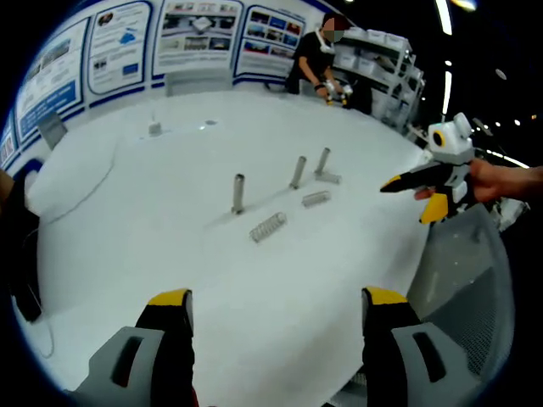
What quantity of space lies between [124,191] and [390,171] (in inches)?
26.22

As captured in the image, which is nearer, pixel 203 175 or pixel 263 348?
pixel 263 348

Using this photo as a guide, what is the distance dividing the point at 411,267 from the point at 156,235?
377 millimetres

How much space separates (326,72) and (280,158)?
136.1 centimetres

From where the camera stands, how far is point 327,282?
0.617 feet

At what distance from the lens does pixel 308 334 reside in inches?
5.60

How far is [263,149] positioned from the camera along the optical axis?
38.5cm

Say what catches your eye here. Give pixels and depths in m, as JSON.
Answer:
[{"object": "table", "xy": [305, 123], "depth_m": 0.612}, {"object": "pins", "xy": [238, 193], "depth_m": 0.214}]

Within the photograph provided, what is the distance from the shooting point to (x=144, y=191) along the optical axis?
23.1 cm

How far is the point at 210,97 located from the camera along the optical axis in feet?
2.354

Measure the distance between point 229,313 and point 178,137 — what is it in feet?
1.305

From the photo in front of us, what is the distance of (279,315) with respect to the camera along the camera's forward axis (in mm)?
154

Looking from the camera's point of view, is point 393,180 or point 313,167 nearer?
point 393,180

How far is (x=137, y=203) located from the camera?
212mm

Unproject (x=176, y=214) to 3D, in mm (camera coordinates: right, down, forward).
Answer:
(-132, 9, 216)

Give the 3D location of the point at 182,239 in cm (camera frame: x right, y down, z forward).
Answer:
(-10.9, 3.8, 19.2)

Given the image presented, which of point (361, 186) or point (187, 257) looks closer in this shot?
point (187, 257)

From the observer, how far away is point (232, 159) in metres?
0.332
